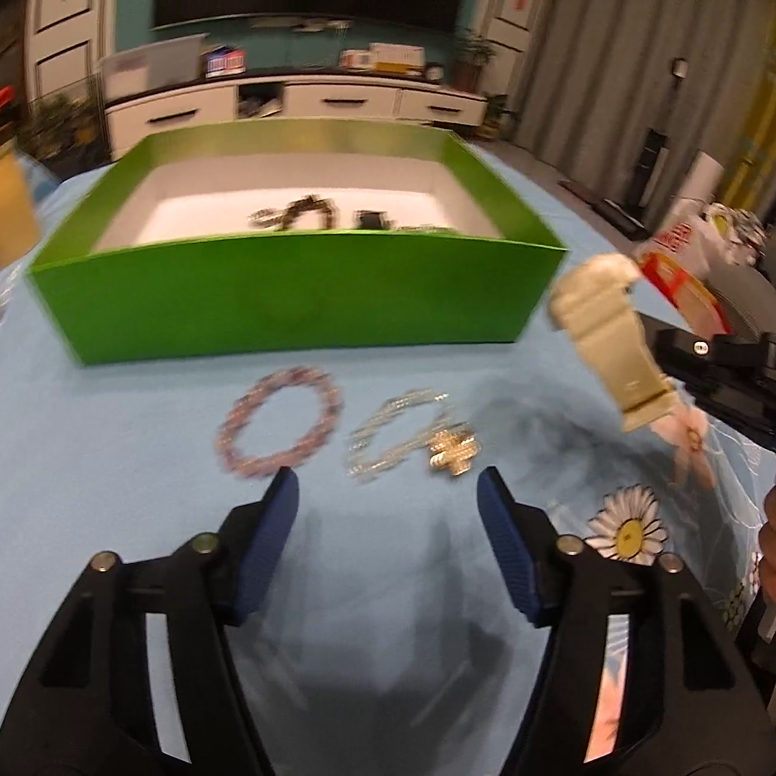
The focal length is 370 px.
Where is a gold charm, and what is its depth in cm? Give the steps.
Position in the image: (453, 446)
Edges: (442, 429), (462, 473)
Apparent size = sqrt((462 - 442)**2 + (473 - 429)**2) = 48 px
True size ~ 2.3 cm
Distance = focal length * true size / apparent size = 370 * 2.3 / 48 = 17.7 cm
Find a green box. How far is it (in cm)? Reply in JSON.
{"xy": [208, 295], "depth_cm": 14.6}
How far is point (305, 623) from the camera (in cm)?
11.4
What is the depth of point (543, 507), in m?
0.158
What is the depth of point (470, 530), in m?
0.148
